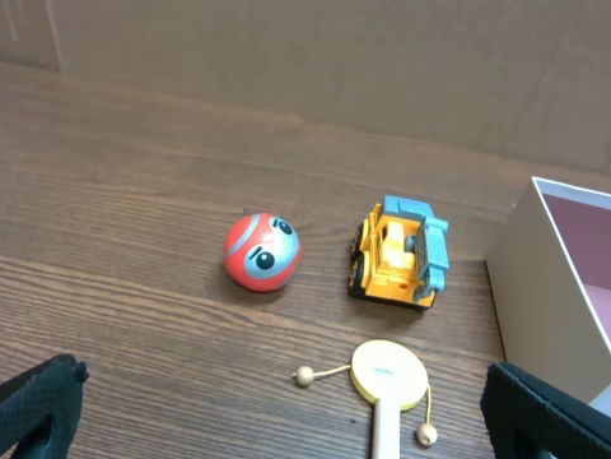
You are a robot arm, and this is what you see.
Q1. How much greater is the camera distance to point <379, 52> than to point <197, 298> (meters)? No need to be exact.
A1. About 0.24 m.

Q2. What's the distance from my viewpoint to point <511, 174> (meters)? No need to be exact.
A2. About 0.56 m.

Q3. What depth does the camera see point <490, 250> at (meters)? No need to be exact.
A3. About 0.40 m.

